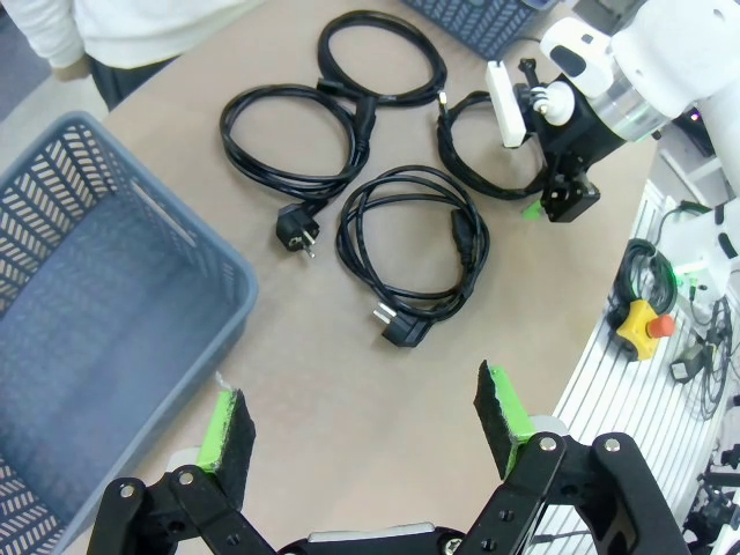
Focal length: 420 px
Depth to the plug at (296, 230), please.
Estimated at 372 mm.
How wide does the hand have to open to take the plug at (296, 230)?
About 39 mm, judging by the image.
